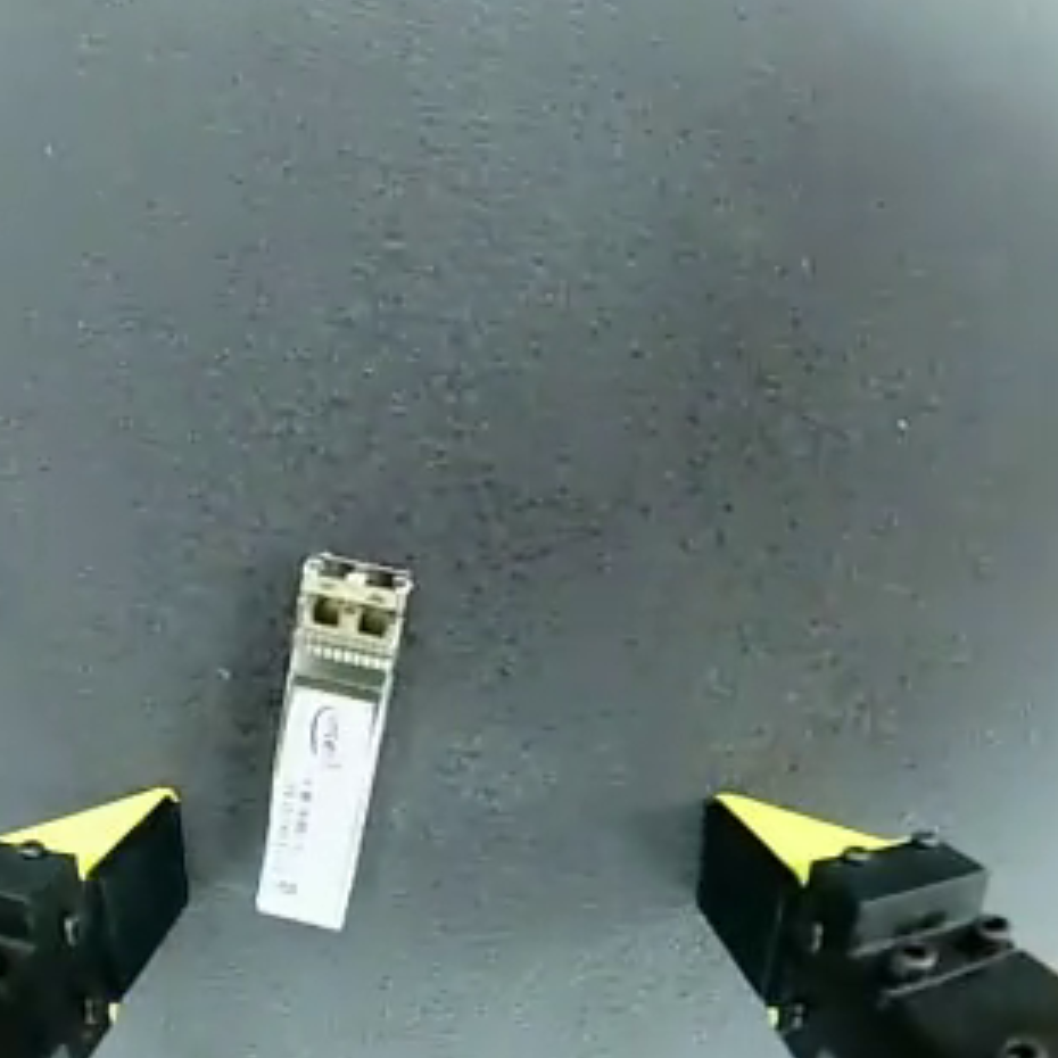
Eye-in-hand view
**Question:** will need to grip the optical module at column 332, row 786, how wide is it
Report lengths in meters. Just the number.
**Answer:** 0.013

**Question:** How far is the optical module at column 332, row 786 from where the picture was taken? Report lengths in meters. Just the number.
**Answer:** 0.093

